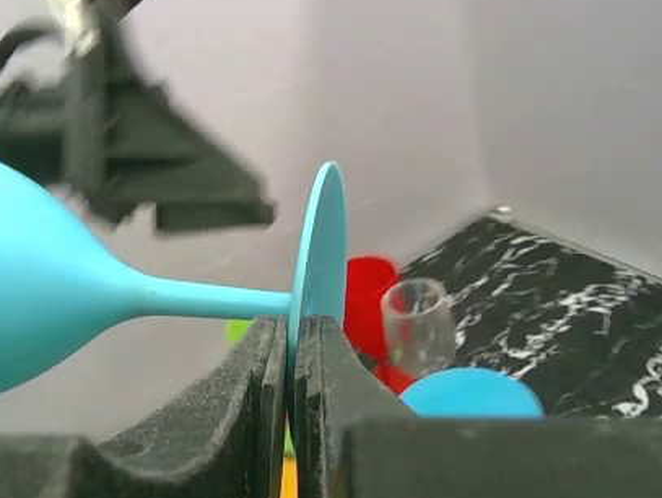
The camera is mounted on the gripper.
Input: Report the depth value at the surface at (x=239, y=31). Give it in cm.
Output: The surface at (x=239, y=31) sits about 74.7 centimeters away.
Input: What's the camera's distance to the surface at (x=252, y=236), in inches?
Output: Its depth is about 33.3 inches.
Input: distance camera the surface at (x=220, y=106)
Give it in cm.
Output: Roughly 76.6 centimeters.
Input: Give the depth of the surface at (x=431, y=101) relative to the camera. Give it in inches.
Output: 36.7 inches or so.
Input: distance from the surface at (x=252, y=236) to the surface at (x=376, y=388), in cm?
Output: The distance is about 76.0 centimeters.
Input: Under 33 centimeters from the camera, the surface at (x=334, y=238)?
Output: Yes
